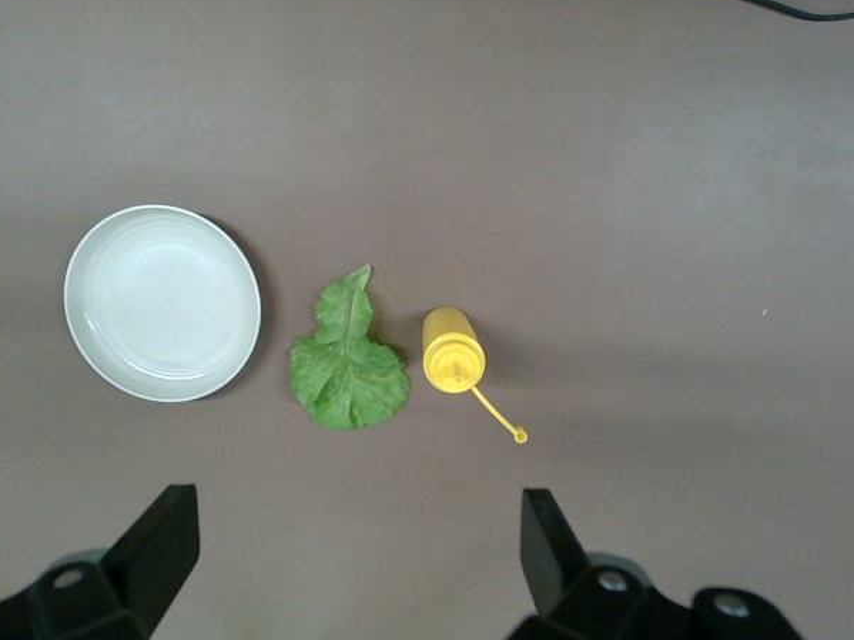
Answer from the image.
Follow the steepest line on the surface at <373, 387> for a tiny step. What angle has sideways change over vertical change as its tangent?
81 degrees
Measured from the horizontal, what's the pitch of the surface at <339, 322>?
14 degrees
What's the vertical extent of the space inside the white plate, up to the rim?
2 cm
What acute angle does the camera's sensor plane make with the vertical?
79 degrees
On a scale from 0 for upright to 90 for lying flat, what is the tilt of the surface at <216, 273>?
84 degrees
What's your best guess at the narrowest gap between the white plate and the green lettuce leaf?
4 cm
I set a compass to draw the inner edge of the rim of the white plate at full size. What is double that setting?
19 cm
